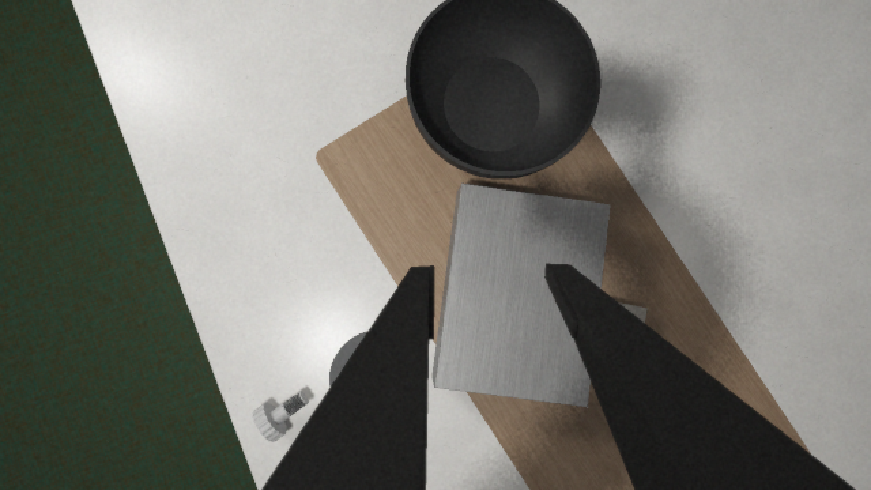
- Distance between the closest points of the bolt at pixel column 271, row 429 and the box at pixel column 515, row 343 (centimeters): 13.0
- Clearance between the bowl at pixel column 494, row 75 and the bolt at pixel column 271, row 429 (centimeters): 27.8
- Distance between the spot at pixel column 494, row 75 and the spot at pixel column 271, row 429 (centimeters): 44.1
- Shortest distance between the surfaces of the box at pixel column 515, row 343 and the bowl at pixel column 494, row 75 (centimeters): 0.9
